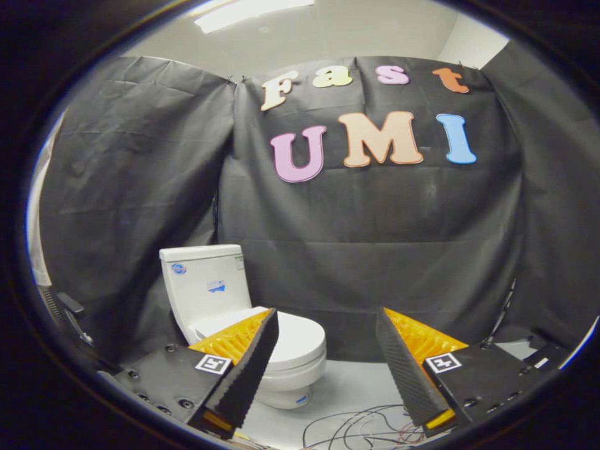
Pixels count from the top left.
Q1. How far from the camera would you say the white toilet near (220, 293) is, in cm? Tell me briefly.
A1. In camera coordinates, the white toilet near (220, 293) has a depth of 70 centimetres.

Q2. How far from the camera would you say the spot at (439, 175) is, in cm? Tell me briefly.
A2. In camera coordinates, the spot at (439, 175) has a depth of 67 centimetres.

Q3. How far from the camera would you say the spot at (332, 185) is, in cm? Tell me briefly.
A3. In camera coordinates, the spot at (332, 185) has a depth of 86 centimetres.

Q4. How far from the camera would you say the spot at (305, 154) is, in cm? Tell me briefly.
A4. In camera coordinates, the spot at (305, 154) has a depth of 90 centimetres.

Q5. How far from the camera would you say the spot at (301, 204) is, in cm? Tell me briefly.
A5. In camera coordinates, the spot at (301, 204) has a depth of 92 centimetres.

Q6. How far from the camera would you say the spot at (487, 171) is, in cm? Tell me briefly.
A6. In camera coordinates, the spot at (487, 171) has a depth of 57 centimetres.

